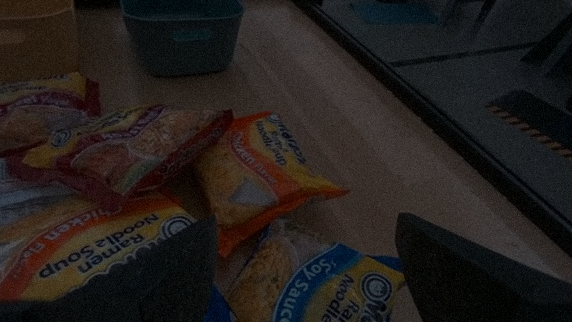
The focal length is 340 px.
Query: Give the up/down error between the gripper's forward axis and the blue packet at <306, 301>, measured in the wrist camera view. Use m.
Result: down 0.086
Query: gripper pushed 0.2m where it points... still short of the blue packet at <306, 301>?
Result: no
